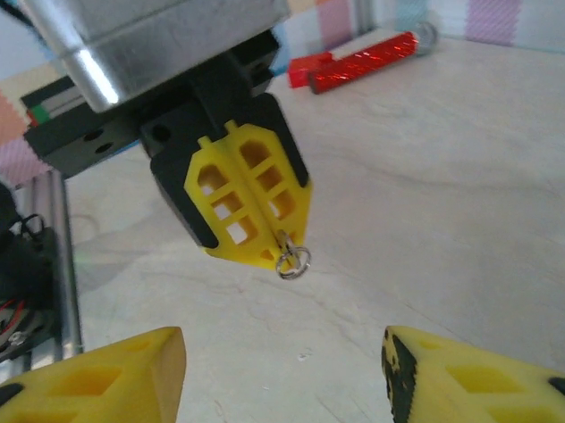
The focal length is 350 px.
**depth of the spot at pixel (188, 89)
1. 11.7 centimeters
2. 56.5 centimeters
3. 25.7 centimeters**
1

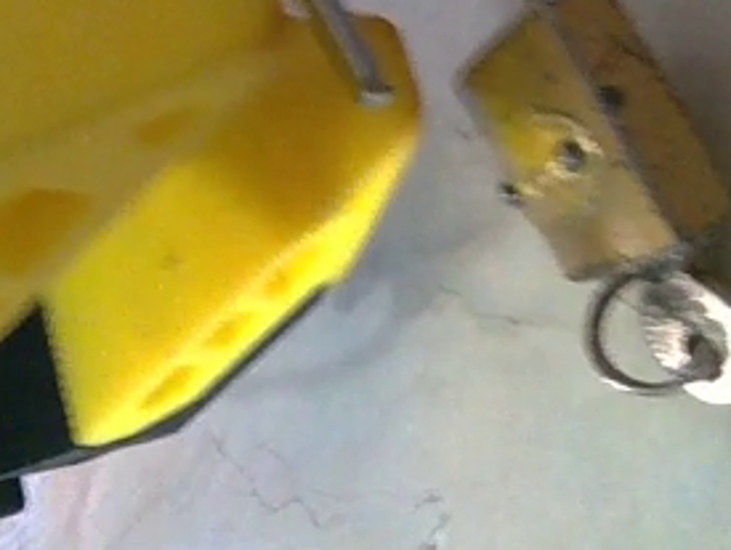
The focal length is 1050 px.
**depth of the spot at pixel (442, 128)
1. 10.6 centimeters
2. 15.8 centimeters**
2

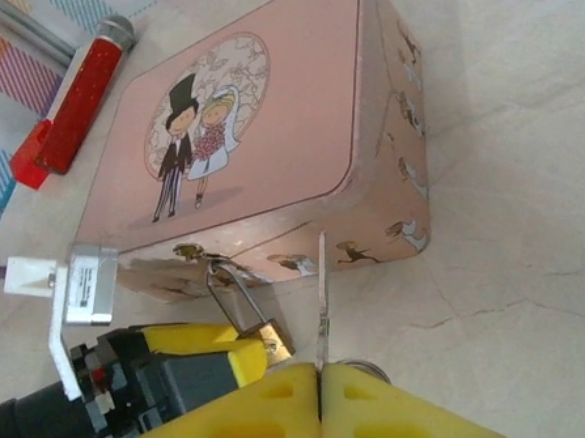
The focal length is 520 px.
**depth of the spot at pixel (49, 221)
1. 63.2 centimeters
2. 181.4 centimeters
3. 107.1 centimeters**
1

